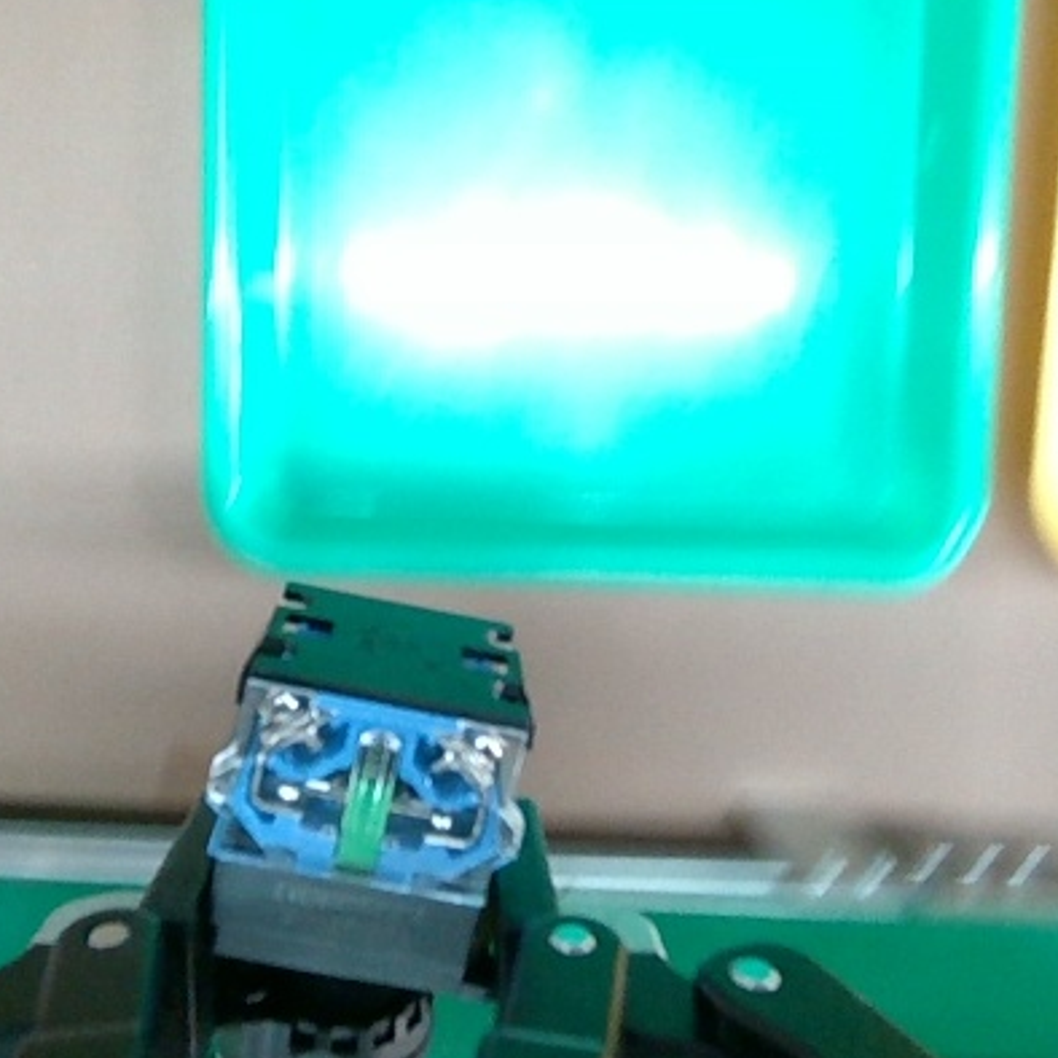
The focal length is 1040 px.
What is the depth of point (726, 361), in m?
0.350
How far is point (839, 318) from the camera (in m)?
0.347
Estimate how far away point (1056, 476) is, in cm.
32.6
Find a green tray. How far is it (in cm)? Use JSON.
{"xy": [610, 127], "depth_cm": 34.3}
